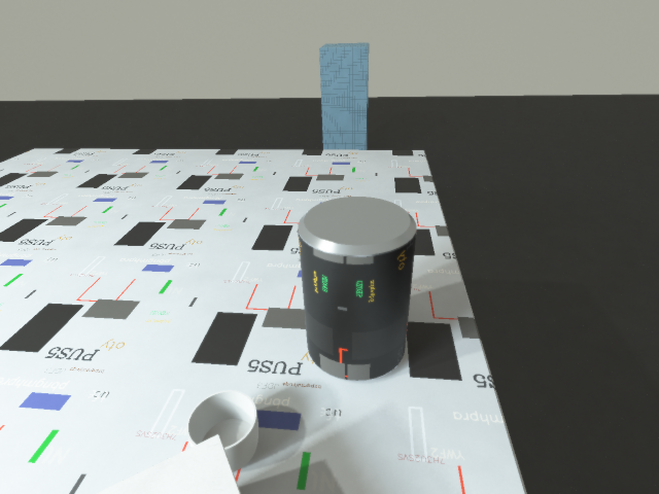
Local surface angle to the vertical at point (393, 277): 0 degrees
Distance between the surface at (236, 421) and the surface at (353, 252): 13.1 centimeters
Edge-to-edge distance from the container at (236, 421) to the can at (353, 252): 5.7 centimeters
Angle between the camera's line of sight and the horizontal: 31 degrees
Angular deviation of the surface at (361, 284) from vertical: 0 degrees
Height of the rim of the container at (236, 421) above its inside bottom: 2.3 centimeters
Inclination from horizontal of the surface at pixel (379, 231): 0 degrees
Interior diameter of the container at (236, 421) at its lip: 3.7 centimeters
